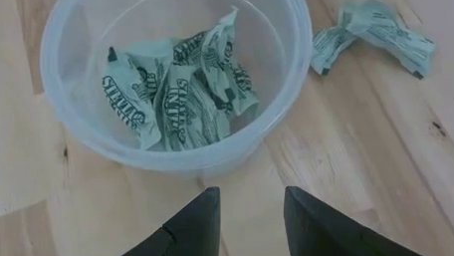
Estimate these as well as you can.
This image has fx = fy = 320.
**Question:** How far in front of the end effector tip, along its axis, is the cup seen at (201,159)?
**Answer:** Roughly 0.9 centimeters

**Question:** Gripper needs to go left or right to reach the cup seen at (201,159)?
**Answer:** Left

